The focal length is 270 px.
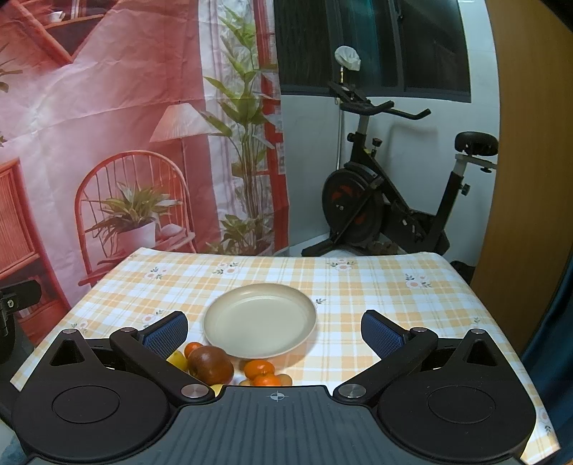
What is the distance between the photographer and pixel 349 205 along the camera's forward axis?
4.960 feet

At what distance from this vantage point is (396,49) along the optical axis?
120.1 centimetres

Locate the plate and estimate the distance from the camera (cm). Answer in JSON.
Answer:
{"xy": [260, 319], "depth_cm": 47.3}

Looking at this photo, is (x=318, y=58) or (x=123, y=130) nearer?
(x=123, y=130)

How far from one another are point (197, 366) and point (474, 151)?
1159mm

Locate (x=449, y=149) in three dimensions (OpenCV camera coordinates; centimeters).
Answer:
(92.4, -53.2, 111.8)

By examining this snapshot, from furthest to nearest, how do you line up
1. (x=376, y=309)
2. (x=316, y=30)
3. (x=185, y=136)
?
(x=316, y=30)
(x=185, y=136)
(x=376, y=309)

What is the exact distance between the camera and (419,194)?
137.4 cm

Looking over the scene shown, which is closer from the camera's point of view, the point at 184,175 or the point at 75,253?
the point at 75,253

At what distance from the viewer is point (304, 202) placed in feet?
5.782

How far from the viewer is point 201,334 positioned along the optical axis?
45.1cm

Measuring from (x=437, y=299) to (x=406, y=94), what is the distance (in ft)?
4.752

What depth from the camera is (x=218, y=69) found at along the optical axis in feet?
2.650

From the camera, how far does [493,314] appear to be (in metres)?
0.665

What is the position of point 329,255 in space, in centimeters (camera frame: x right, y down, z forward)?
(35.1, 3.2, 168.3)

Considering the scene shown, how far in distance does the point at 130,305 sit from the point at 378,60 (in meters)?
2.025

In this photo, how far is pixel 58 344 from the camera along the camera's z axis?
0.065 m

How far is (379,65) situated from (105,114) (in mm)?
1744
